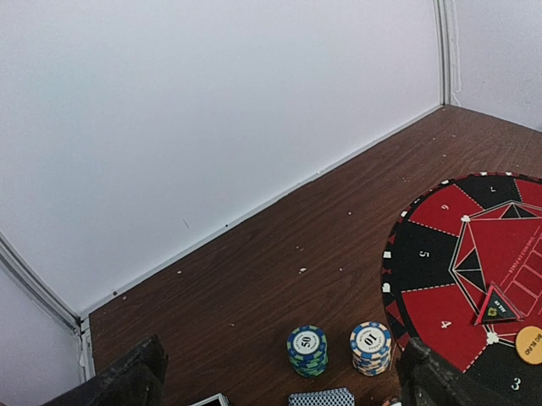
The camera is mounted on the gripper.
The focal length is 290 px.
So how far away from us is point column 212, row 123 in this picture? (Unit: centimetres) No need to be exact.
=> 47 centimetres.
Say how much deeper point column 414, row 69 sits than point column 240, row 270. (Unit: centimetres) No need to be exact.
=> 24 centimetres.
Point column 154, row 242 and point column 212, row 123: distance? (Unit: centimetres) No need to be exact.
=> 24 centimetres.
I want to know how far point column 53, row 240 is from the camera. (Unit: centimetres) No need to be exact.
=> 38 centimetres.
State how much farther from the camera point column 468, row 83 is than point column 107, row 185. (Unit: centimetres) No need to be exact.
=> 29 centimetres.
